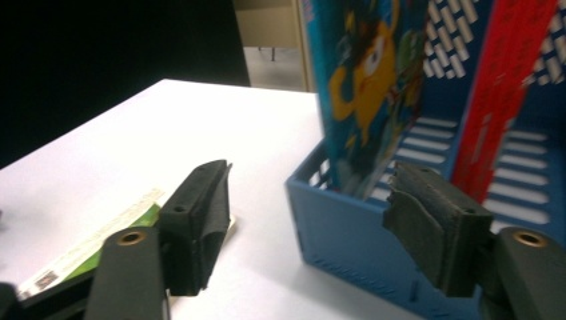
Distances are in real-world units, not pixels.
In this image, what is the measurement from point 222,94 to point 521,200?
1.493ft

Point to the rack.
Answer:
(347, 234)

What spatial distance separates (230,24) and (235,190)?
57.87 inches

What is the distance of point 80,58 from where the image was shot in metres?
1.14

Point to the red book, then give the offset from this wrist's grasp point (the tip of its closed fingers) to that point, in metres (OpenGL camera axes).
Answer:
(507, 94), offset (0.110, 0.041, -0.039)

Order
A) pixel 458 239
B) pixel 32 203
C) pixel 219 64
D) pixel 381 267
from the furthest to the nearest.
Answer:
pixel 219 64 > pixel 32 203 > pixel 381 267 > pixel 458 239

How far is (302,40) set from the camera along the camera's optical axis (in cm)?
167.0

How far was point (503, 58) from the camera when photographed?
14.4 cm

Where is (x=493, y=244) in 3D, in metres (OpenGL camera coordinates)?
(0.049, -0.020, -0.066)

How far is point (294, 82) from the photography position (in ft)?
6.88

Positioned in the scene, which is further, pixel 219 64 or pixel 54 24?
pixel 219 64

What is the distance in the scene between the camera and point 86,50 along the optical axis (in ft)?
3.76

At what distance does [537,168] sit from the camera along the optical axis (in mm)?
268

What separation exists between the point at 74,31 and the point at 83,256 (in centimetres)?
117.6

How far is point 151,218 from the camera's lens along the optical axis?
0.958ft

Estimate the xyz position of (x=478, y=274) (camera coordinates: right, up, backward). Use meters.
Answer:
(0.046, -0.027, -0.068)

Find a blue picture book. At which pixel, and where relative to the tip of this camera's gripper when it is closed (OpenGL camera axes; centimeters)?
(367,80), offset (5.4, 6.5, -10.0)

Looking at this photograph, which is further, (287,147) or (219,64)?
(219,64)

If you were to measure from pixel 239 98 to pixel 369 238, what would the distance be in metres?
0.39

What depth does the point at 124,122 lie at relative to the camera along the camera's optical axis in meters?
0.51
